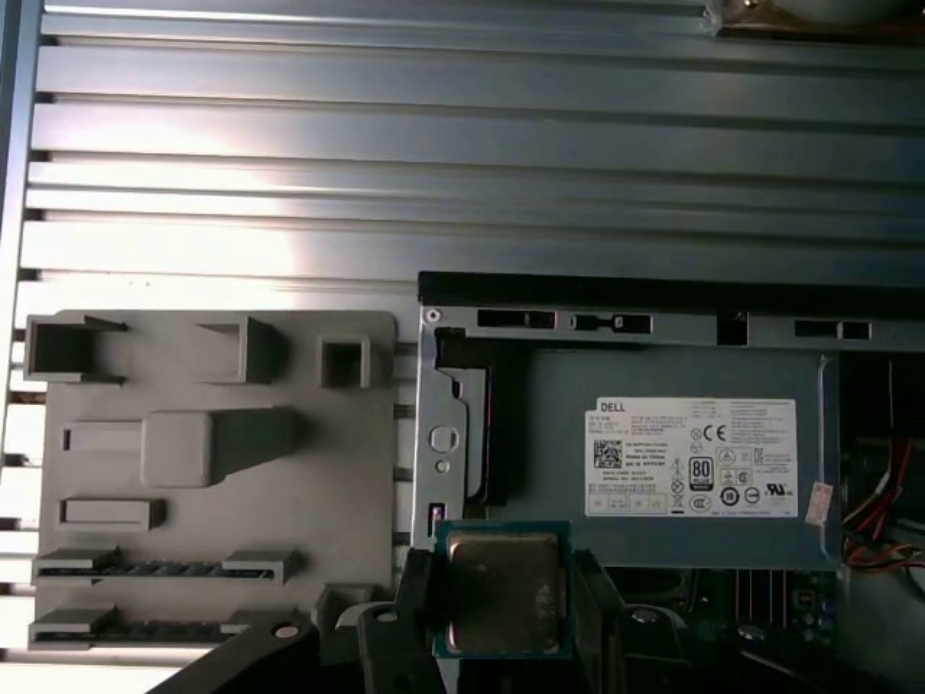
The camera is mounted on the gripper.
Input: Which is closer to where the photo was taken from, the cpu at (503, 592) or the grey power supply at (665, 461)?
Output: The cpu
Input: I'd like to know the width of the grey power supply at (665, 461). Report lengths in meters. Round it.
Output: 0.08 metres
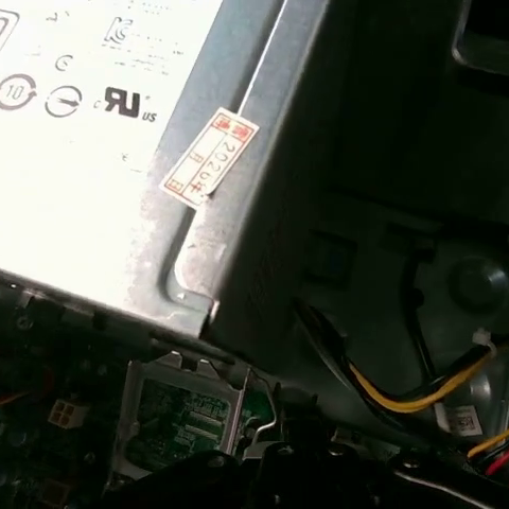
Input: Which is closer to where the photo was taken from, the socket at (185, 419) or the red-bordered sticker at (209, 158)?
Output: The red-bordered sticker
